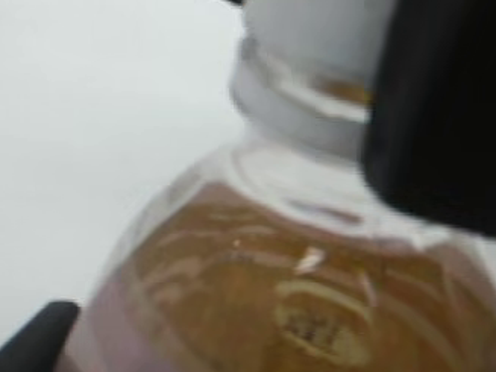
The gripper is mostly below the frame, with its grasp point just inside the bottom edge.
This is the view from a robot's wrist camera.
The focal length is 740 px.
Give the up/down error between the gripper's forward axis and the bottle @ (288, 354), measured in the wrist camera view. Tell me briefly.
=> Nudge it 3 cm up.
